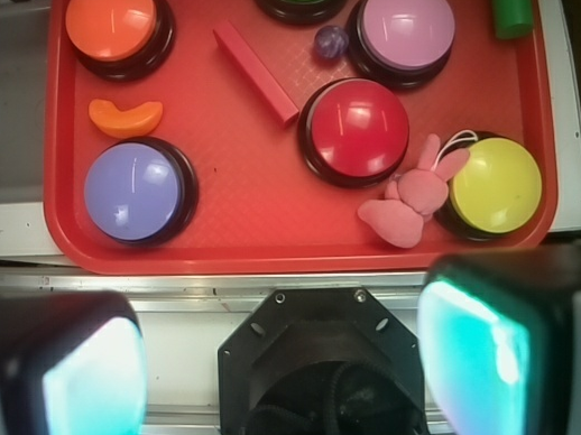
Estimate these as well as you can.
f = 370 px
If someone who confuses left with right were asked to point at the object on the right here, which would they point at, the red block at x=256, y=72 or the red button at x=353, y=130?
The red block

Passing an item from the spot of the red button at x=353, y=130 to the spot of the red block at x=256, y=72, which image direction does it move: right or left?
Left

